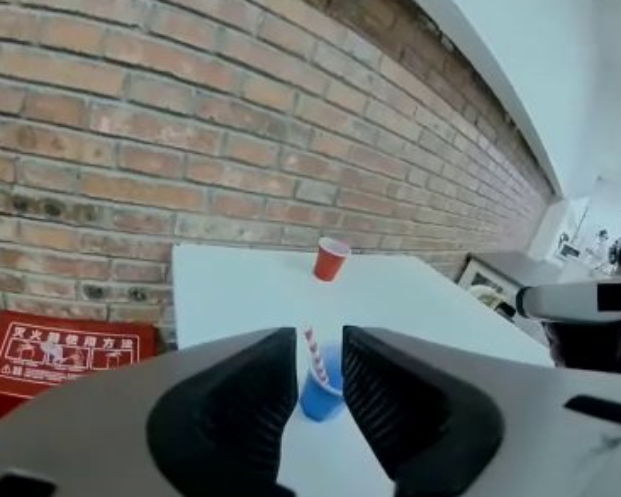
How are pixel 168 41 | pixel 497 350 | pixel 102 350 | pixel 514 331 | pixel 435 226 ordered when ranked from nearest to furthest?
pixel 168 41 < pixel 102 350 < pixel 497 350 < pixel 514 331 < pixel 435 226

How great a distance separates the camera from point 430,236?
1032 mm

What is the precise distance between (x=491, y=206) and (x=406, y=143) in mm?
936

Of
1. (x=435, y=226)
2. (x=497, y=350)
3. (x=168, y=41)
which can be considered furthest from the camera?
(x=435, y=226)

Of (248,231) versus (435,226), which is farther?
(435,226)

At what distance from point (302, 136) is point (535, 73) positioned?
3.362ft

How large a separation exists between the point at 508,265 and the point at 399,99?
4.520 ft

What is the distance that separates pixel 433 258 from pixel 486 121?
26.18 inches

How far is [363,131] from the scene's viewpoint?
0.607m

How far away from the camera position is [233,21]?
0.347 meters

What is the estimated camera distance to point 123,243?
468 millimetres

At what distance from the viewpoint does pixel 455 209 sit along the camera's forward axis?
1.047m

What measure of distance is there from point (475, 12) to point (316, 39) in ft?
1.435

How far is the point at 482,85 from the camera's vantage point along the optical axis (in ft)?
2.442

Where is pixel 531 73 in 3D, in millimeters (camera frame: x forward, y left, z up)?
(649, -869, 645)

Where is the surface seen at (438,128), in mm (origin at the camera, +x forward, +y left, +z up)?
(739, -434, 395)

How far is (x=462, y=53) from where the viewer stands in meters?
0.621

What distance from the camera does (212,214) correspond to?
53.3cm

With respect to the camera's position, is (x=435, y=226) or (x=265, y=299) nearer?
(x=265, y=299)

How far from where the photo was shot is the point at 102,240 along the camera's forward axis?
0.444m

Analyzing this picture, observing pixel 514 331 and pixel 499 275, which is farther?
pixel 499 275

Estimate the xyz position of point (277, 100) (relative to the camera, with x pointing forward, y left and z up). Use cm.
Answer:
(46.8, 7.1, 30.1)

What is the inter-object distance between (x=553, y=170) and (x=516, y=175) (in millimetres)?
434
